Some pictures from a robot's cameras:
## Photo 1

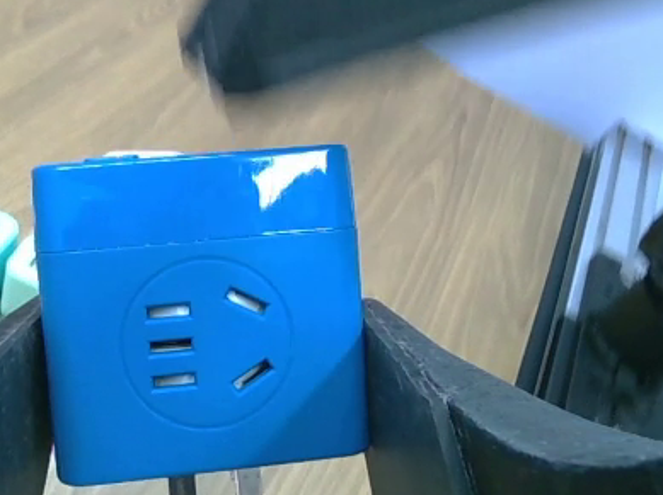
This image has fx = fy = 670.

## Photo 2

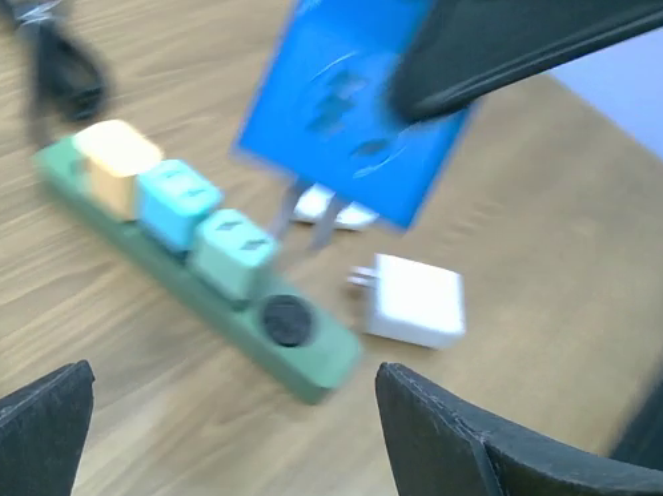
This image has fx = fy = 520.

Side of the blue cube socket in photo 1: left.
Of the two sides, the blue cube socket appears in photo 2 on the left.
